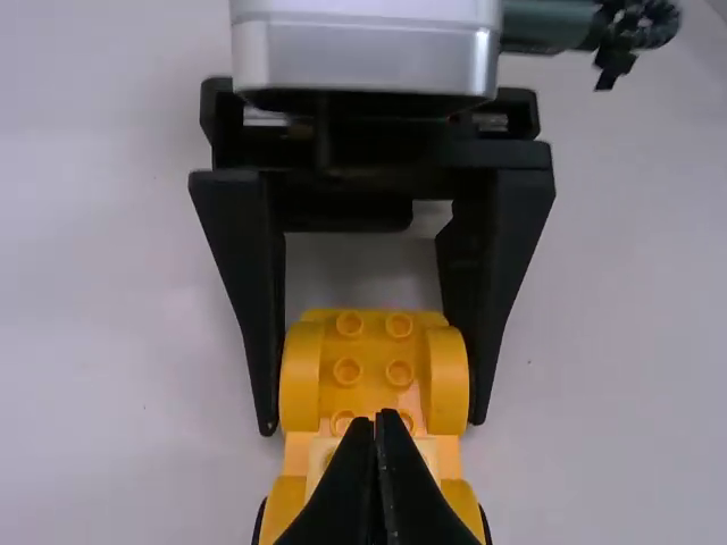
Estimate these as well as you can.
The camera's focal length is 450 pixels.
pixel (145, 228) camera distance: 194mm
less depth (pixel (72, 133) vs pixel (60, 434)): Pixel (60, 434)
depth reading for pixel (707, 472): 148mm
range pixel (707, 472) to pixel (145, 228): 234mm
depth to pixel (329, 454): 111mm
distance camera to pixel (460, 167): 124mm
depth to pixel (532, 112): 135mm
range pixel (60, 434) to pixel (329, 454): 101mm
